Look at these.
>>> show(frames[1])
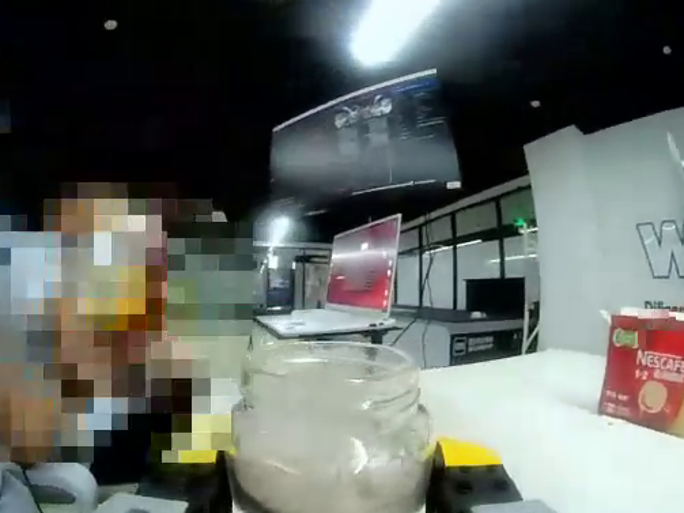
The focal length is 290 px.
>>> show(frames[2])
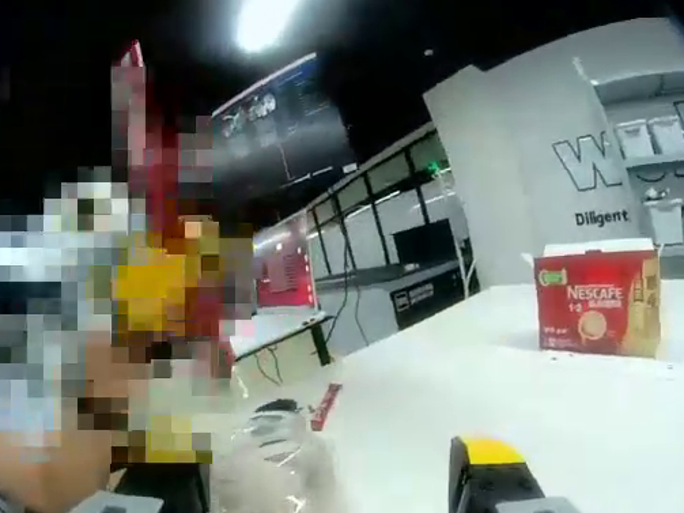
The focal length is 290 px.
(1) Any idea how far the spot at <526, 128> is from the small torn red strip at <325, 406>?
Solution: 2813 millimeters.
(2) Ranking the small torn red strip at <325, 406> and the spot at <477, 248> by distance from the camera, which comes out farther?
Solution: The spot at <477, 248>.
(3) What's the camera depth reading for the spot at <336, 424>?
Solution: 386 millimeters.
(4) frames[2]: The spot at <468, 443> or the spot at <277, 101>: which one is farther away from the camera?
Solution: The spot at <277, 101>.
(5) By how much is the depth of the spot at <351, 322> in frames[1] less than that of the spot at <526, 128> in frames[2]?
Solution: 1465 millimeters.
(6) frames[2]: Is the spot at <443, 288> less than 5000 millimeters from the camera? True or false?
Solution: True.
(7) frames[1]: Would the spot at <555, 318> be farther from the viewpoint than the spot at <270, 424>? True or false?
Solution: True.
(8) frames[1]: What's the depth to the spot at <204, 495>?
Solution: 50 millimeters.
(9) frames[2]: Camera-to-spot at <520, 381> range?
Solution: 351 millimeters.
